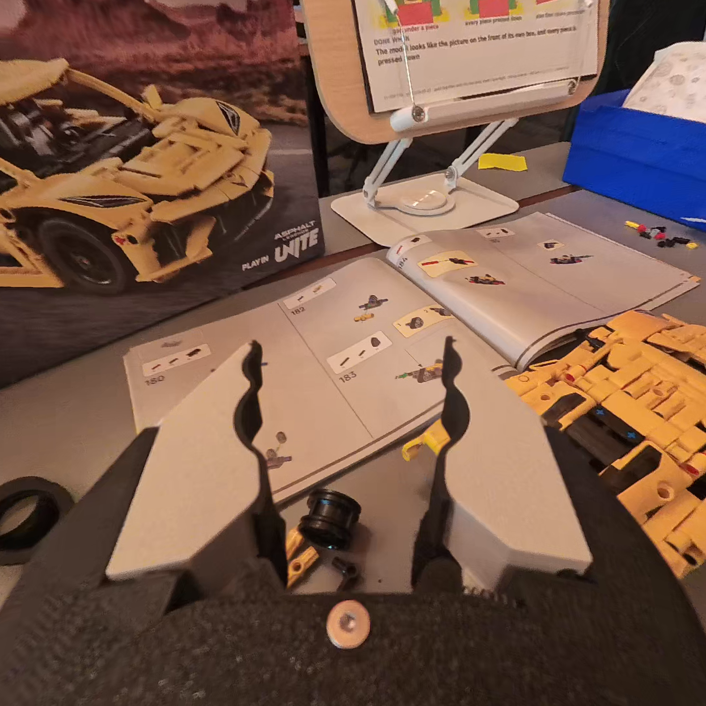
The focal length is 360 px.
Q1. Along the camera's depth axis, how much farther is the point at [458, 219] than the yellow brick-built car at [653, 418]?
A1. 30.7 cm

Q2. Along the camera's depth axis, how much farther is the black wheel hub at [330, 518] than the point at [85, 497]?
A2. 10.9 cm

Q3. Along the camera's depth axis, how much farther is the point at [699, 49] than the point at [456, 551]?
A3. 42.3 cm

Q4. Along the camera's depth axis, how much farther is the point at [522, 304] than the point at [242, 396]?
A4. 21.4 cm

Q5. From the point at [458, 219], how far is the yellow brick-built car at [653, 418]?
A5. 36.8 cm

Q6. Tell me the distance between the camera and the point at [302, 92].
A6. 32.6 cm

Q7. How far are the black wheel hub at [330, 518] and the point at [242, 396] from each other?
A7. 11.0 cm

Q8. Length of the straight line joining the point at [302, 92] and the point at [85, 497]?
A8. 36.0 cm

